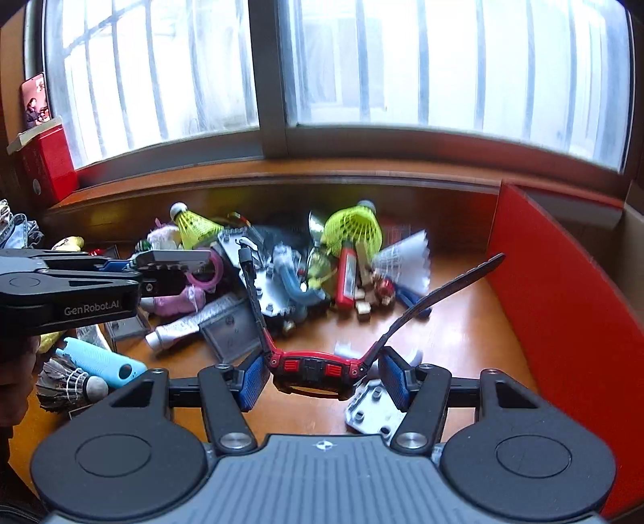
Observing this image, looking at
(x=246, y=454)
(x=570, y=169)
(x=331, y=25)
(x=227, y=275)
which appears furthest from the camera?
(x=331, y=25)

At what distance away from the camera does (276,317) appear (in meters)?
0.272

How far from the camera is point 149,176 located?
0.476 m

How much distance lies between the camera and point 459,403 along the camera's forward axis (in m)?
0.086

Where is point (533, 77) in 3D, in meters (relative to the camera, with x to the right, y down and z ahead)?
(0.420, -0.410, 0.384)

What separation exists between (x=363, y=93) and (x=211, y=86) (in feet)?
1.050

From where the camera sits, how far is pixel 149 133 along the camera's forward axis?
581 mm

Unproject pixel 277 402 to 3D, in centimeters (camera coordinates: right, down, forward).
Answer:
(-3.7, 9.6, 22.2)

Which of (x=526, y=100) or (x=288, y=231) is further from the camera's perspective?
(x=526, y=100)

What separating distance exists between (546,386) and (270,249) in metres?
0.313

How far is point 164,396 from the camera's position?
0.070m

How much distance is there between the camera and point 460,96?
456 mm

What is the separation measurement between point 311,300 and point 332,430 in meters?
0.117

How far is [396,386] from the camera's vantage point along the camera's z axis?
0.325ft

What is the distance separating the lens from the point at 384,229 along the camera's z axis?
0.350 metres

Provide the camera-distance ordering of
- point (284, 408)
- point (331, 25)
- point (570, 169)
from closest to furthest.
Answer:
point (284, 408)
point (570, 169)
point (331, 25)

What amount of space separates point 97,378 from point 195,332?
114 mm

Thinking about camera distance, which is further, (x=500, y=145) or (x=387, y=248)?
(x=500, y=145)

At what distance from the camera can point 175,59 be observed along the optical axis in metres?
0.465

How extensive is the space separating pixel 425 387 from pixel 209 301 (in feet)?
0.939

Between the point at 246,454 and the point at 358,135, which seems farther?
the point at 358,135

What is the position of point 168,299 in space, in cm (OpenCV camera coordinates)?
(-16.6, 1.9, 28.8)

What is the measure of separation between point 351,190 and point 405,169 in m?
0.080
